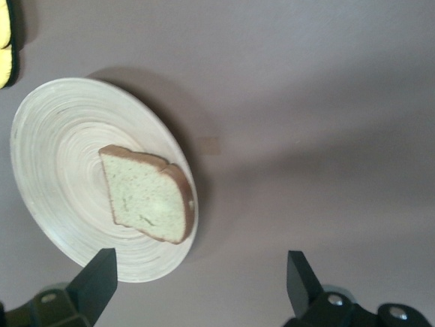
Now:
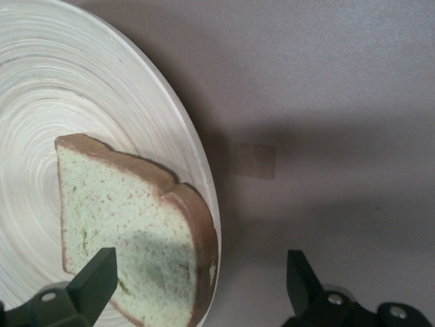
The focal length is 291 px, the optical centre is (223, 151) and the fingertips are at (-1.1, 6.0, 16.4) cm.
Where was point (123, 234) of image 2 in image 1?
[145, 194]
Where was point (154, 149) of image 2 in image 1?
[154, 148]
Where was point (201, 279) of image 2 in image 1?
[186, 208]
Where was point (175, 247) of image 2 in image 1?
[172, 195]
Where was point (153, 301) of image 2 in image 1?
[166, 225]
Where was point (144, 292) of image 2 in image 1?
[161, 222]
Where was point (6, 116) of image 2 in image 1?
[64, 140]
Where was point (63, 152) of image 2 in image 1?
[104, 157]
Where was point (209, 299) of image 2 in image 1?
[193, 217]
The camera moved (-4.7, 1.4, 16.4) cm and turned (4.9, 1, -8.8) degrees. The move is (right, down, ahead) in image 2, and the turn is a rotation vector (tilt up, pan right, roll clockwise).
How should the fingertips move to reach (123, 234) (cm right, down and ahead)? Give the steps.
Match in image 1: (145, 194)
Lens distortion: small
Corrected for the turn = (145, 194) rotated by (-4.9, -1, 8.8) degrees = (131, 207)
Shift in y = 207 − 234 = -27 px
Pixels from centre = 207 − 151 = 56 px
Depth = (focal length × move down − pixels from centre × move ahead) ÷ shift = (291 × 1.4 − 56 × 16.4) ÷ (-27) = (407.4 − 918.4) ÷ (-27) = -511 ÷ (-27) = 18.9 cm
Right of the camera = (x − centre x) × depth ÷ focal length = (123 − 223) × 18.9 ÷ 291 = -6.5 cm
Down from the camera = (y − centre y) × depth ÷ focal length = (234 − 151) × 18.9 ÷ 291 = 5.4 cm
Offset = (right, down, depth) − fingertips = (-6.5, 5.4, 18.9) − (-1.1, 6.0, 16.4) = (-5.4, -0.6, 2.5) cm
If I closed now, would that point be between the fingertips? no
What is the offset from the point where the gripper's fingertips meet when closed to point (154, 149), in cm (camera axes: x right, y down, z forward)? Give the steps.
Match in image 1: (154, 148)
Lens distortion: small, but there's too little parallax to triangulate reliably
Depth ≈ 19.0 cm
Right of the camera = (x − centre x) × depth ÷ focal length = (154 − 223) × 19.0 ÷ 291 = -4.5 cm
Down from the camera = (y − centre y) × depth ÷ focal length = (149 − 151) × 19.0 ÷ 291 = -0.1 cm
Offset = (right, down, depth) − fingertips = (-4.5, -0.1, 19.0) − (-1.1, 6.0, 16.4) = (-3.4, -6.1, 2.6) cm
If I closed now, would that point be between the fingertips? no
